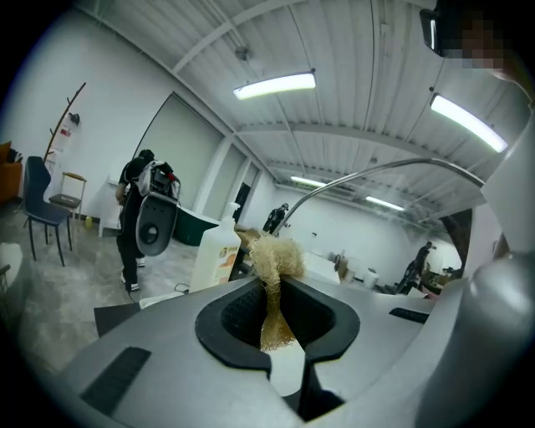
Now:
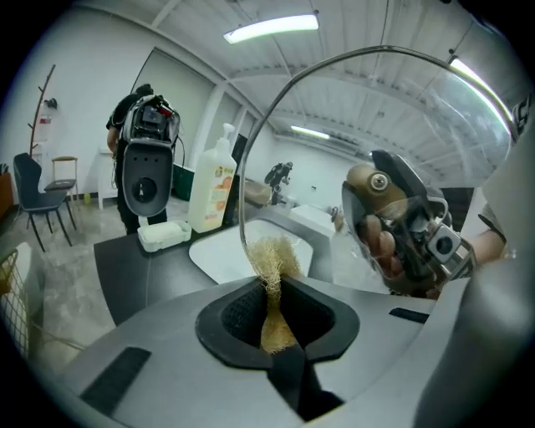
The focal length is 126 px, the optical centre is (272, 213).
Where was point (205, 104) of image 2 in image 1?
[213, 152]
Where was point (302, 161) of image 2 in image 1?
[301, 208]
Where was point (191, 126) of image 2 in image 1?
[198, 171]
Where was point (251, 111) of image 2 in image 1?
[254, 162]
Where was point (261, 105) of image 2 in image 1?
[264, 158]
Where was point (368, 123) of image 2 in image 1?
[362, 169]
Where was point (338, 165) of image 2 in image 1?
[337, 210]
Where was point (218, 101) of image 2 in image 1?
[225, 151]
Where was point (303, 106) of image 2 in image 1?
[301, 159]
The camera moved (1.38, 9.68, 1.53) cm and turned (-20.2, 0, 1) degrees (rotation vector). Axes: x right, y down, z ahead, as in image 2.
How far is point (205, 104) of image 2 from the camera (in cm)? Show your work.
In image 1: (213, 152)
Lens distortion: too large to triangulate
Depth by eye ≈ 212.8 cm
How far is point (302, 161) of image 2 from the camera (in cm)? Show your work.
In image 1: (301, 208)
Lens distortion: small
Without the rotation = (301, 208) rotated by (20.2, 0, -1) degrees = (303, 160)
Shift in x = 303 - 302 = 1 px, too small to triangulate
Depth by eye ≈ 459.8 cm
